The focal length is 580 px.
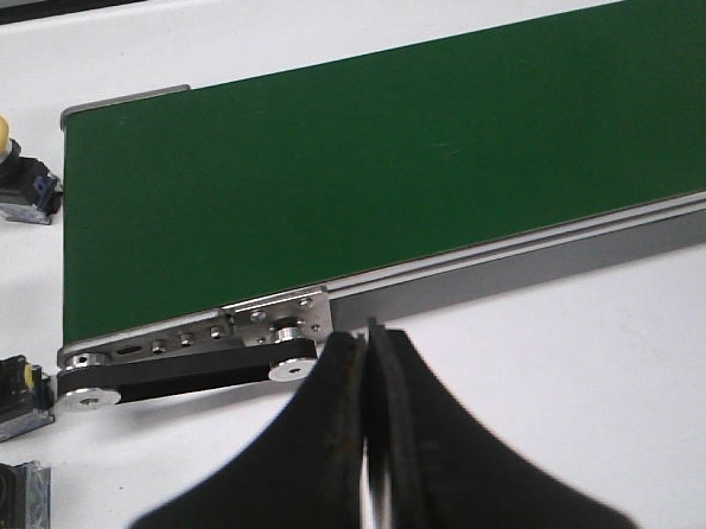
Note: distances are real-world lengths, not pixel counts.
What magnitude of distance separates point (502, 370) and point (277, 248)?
0.15 metres

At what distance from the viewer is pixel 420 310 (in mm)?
357

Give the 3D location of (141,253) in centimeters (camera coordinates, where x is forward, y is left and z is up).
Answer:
(30.5, 10.9, 0.6)

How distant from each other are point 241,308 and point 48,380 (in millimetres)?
141

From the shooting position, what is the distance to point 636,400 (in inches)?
12.97

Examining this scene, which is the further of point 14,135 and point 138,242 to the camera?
point 14,135

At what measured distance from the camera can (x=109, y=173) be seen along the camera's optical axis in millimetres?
330

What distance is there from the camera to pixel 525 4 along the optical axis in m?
0.49

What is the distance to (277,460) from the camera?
68 millimetres

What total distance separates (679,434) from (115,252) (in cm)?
31.6

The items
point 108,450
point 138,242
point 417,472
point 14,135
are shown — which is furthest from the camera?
point 14,135

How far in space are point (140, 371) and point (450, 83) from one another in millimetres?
238

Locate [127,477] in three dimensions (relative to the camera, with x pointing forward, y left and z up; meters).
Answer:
(0.324, 0.121, -0.114)

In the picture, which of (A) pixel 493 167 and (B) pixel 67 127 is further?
(B) pixel 67 127

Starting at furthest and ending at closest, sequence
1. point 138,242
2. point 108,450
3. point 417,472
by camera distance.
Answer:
point 108,450
point 138,242
point 417,472

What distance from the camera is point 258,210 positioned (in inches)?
12.37

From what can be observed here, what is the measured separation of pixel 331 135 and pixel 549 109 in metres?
0.13

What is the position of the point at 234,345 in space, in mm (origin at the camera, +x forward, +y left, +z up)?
(314, 63, -43)

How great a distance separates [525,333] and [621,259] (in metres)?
0.08

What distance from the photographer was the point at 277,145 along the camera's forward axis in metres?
0.34

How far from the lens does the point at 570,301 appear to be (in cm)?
35.9

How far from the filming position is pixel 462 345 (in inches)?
13.75
